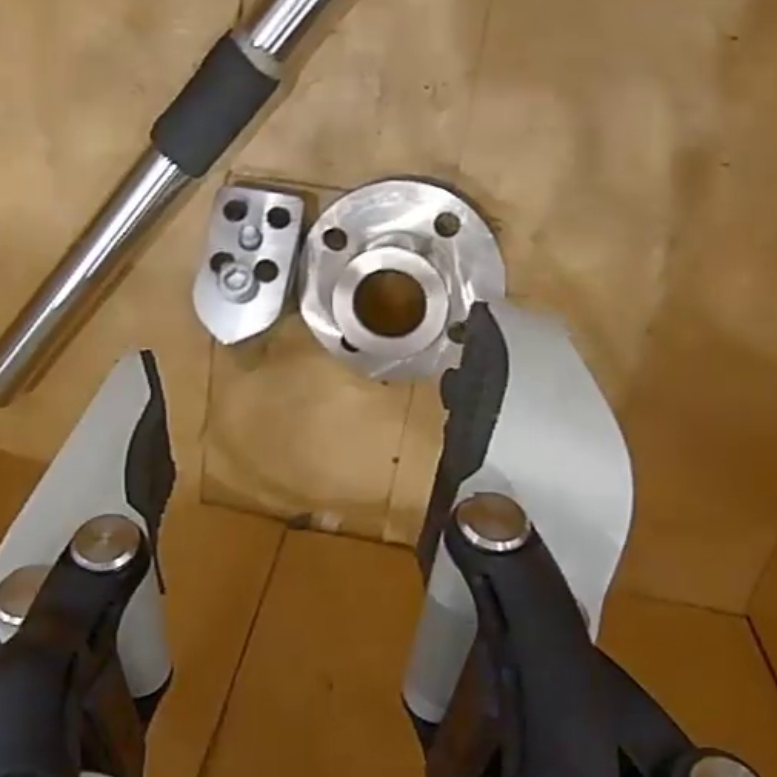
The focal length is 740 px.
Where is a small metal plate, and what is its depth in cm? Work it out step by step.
Pixel: (250, 257)
Opposite edges: (228, 347), (266, 187)
Size in the image = sqrt((266 - 228)^2 + (347 - 187)^2) = 164 px
Physical size ≈ 4.3 cm
Depth = focal length * physical size / size in the image = 740 * 4.3 / 164 = 19.4 cm
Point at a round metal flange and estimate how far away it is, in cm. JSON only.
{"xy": [433, 245], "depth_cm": 18.7}
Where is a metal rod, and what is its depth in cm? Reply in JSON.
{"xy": [280, 25], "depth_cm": 17.3}
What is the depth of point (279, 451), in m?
0.233
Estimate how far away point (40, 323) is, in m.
0.217
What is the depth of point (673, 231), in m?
0.189
